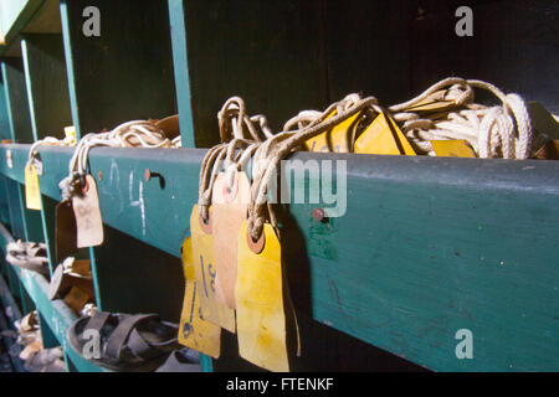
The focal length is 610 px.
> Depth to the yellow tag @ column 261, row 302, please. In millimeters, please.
472
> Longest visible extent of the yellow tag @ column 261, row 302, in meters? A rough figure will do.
0.11
